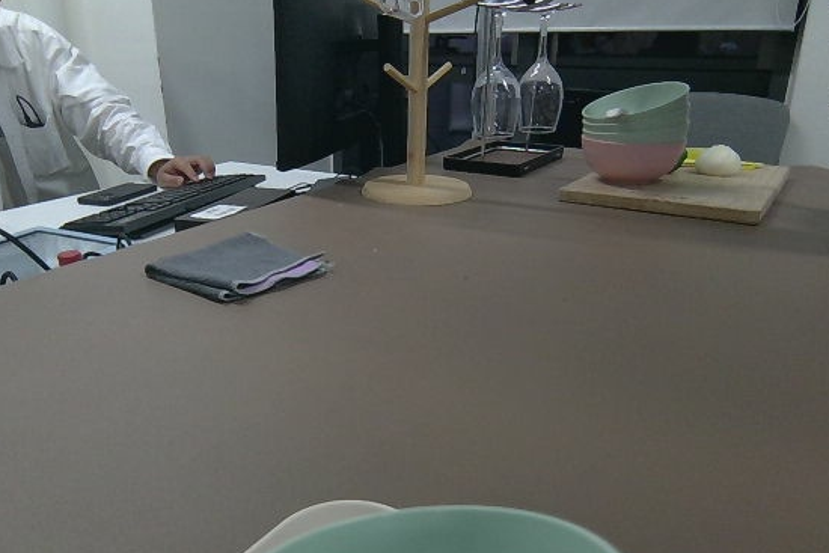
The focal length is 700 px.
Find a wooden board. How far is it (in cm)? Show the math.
Position in the image: (737, 199)
Opposite edges: (559, 198), (776, 194)
Size in the image = √((776 - 559)² + (198 - 194)²) = 217 px
Actual size ≈ 26.2 cm
Depth = focal length × actual size / size in the image = 700 × 26.2 / 217 = 84.5 cm
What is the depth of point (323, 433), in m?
0.391
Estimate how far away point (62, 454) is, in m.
0.372
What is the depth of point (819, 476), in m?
0.351
